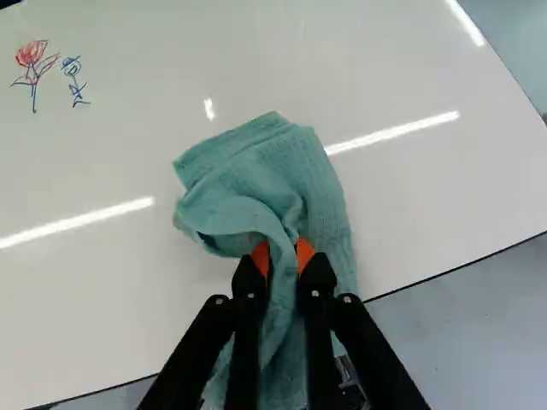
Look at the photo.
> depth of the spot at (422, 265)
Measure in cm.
20.5 centimeters
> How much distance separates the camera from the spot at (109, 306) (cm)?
19.9 centimeters
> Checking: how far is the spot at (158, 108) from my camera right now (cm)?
25.1 centimeters
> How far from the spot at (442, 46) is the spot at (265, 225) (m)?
0.349 meters
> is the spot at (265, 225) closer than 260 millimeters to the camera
yes
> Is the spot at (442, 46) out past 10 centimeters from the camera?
yes
